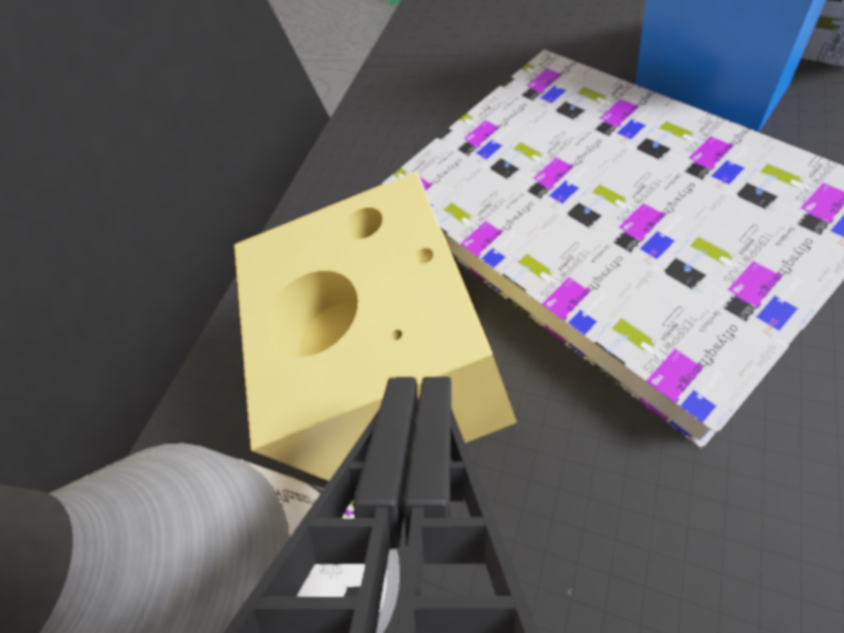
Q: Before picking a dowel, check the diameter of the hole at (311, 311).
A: 0.034 metres
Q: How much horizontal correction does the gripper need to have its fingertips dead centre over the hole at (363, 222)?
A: 0.084 metres
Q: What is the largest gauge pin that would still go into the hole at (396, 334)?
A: 0.004 metres
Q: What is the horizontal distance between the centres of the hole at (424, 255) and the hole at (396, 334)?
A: 0.031 metres
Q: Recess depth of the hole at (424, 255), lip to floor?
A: 0.004 metres
